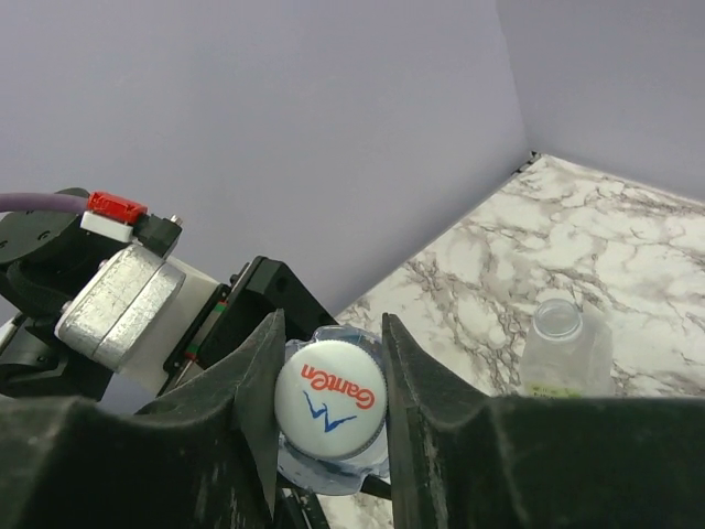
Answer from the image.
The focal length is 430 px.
Which would the camera see as farther away: the spot at pixel (x=360, y=202) or the spot at pixel (x=170, y=54)?
[a] the spot at pixel (x=170, y=54) [b] the spot at pixel (x=360, y=202)
[b] the spot at pixel (x=360, y=202)

Estimate the distance between the camera and the spot at pixel (x=680, y=271).
[a] 58.9 cm [b] 123.9 cm
[a] 58.9 cm

What's the camera depth reading for the spot at pixel (x=590, y=73)?
[a] 22.1 cm [b] 66.6 cm [c] 38.3 cm [d] 115.6 cm
[b] 66.6 cm

Depth of the spot at pixel (x=263, y=339) from the viewer?
[a] 11.6 cm [b] 5.3 cm
[a] 11.6 cm

From this vantage point, how far off is the spot at pixel (x=153, y=201)?
[a] 61.8 cm [b] 28.6 cm
[a] 61.8 cm

Along the viewing direction, how far away is the spot at pixel (x=188, y=505)?
[a] 6.3 cm [b] 1.6 cm [c] 2.5 cm [d] 4.0 cm
[a] 6.3 cm

Give an estimate of the distance between the spot at pixel (x=263, y=339) and the spot at pixel (x=590, y=73).
[a] 74.8 cm [b] 147.6 cm
[a] 74.8 cm

Give me the direct distance from the spot at pixel (x=188, y=505) to the spot at pixel (x=153, y=201).
[a] 123.3 cm [b] 241.8 cm [c] 62.9 cm
[c] 62.9 cm

